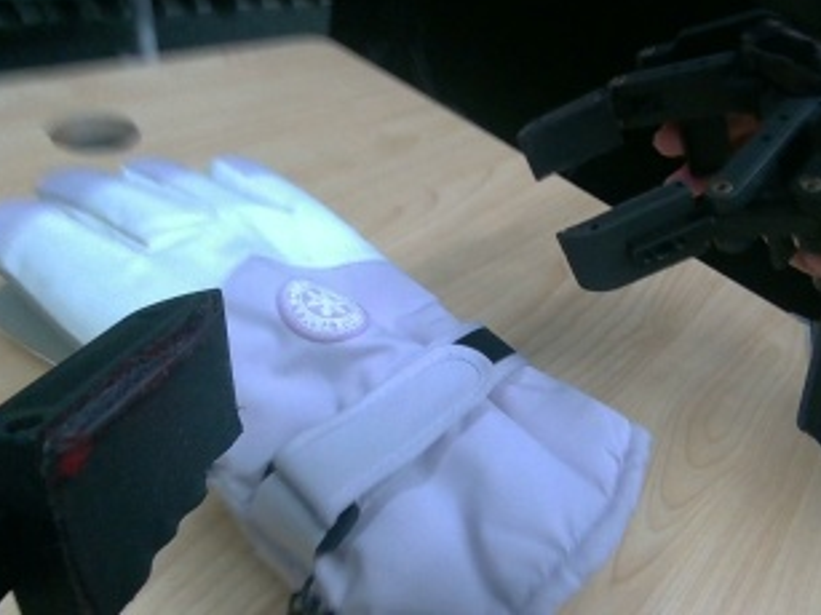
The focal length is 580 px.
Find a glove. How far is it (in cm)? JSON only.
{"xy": [429, 474], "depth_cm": 16.8}
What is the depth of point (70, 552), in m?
0.06
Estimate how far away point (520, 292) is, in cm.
33.6
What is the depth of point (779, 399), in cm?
31.5
